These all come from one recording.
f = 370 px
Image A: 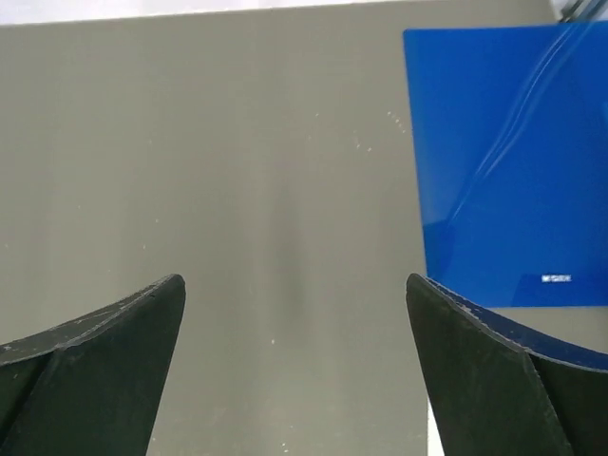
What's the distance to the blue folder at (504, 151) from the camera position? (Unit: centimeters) 38.2 cm
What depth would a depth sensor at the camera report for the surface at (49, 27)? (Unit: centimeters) 43.3 cm
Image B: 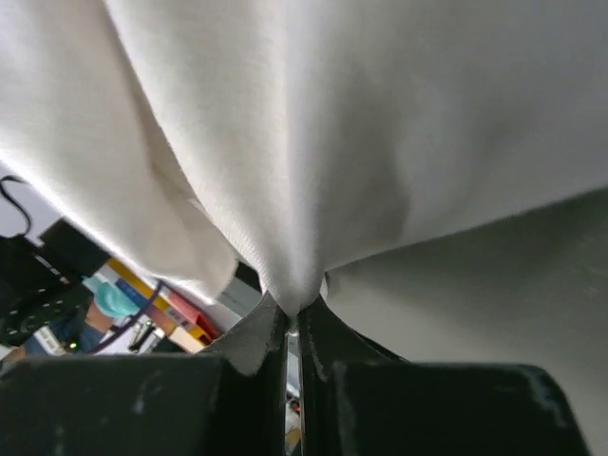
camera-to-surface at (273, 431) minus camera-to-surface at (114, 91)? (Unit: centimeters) -4.6 cm
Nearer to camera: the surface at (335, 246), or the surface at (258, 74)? The surface at (258, 74)
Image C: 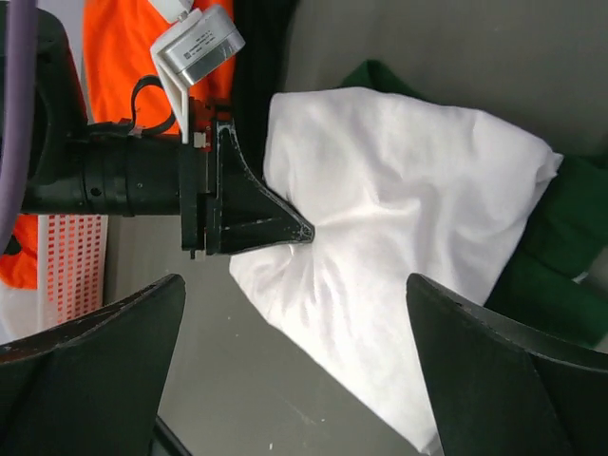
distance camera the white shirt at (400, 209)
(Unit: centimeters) 23.7 cm
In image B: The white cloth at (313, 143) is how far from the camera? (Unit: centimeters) 8.9 cm
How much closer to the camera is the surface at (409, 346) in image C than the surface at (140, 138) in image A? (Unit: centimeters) 15.8 cm
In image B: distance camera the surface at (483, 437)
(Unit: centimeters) 3.0 cm
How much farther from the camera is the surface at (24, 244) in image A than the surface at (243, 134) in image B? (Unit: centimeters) 25.8 cm
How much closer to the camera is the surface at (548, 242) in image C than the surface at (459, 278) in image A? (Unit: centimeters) 13.4 cm
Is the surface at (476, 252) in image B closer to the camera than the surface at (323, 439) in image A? Yes
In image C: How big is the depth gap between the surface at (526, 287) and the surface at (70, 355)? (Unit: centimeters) 14.6 cm
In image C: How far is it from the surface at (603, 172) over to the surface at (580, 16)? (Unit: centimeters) 9.4 cm
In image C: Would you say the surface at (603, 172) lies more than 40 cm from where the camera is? No
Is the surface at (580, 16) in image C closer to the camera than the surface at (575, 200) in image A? Yes
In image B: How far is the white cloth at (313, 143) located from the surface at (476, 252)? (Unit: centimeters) 4.7 cm
